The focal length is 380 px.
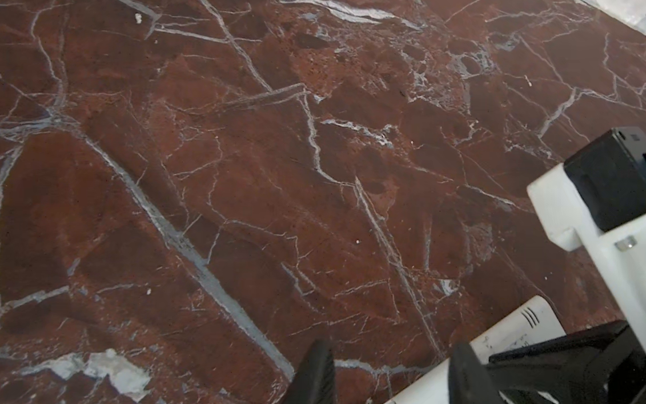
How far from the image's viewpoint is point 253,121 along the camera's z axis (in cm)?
27.8

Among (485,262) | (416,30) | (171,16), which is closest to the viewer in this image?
(485,262)

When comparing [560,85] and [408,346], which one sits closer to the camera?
[408,346]

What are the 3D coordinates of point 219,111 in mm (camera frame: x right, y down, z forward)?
(-69, -60, 278)

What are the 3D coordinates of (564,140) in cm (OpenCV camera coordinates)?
(21.4, -5.0, 30.5)

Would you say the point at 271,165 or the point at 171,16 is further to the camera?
the point at 171,16

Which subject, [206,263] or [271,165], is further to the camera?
[271,165]

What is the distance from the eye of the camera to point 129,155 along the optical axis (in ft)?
0.859

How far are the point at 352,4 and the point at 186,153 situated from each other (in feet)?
0.603

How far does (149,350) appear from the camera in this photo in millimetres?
230

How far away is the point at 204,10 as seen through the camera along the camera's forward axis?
30.5 centimetres

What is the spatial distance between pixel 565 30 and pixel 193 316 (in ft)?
1.358

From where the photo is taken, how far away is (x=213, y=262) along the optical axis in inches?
9.69

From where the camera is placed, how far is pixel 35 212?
0.808 feet

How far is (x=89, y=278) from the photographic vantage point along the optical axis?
238mm

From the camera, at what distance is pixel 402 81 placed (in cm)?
30.5

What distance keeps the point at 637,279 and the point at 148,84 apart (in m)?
0.293

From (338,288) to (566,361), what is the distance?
132mm

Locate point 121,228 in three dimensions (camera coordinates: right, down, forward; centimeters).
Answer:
(-11.0, 1.1, 24.7)

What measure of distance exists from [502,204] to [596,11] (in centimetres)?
28.9

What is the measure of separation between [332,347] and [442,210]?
11.2 centimetres

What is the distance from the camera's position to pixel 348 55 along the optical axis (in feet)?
1.007

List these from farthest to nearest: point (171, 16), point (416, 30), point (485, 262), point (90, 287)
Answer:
point (416, 30), point (171, 16), point (485, 262), point (90, 287)
